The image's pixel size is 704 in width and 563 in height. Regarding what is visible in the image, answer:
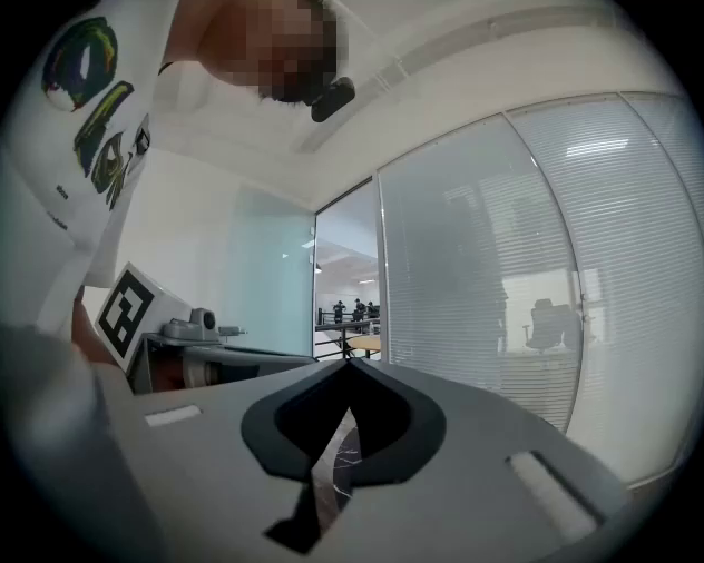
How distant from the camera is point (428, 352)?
34.38 inches

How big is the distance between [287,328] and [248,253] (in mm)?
802

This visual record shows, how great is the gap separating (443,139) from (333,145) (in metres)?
1.364

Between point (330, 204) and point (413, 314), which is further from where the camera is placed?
point (330, 204)

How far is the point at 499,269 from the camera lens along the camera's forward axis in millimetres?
657

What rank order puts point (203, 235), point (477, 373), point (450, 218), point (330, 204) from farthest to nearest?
point (330, 204) → point (203, 235) → point (450, 218) → point (477, 373)

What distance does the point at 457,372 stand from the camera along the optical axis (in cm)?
74.8

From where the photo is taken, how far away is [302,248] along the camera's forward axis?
1741 millimetres

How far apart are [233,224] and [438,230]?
1638 mm

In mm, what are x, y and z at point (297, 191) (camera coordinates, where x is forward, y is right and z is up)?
(1748, -624, 1031)

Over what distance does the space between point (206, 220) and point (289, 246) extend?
80.7cm

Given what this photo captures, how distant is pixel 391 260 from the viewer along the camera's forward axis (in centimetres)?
109.8

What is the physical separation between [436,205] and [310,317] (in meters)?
1.514

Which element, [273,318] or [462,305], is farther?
[273,318]

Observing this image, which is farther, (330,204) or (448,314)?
(330,204)

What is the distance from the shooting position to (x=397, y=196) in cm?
110.0

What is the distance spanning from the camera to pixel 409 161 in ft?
3.395

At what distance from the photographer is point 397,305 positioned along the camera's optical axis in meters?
1.042

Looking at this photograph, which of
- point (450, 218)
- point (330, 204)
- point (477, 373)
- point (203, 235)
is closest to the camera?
point (477, 373)

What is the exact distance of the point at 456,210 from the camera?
82.0cm

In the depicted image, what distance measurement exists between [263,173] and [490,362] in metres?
2.402

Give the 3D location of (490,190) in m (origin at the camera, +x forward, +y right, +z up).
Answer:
(0.675, 0.740, 0.483)

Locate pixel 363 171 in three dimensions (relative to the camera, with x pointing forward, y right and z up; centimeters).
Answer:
(130.6, 10.0, 95.8)
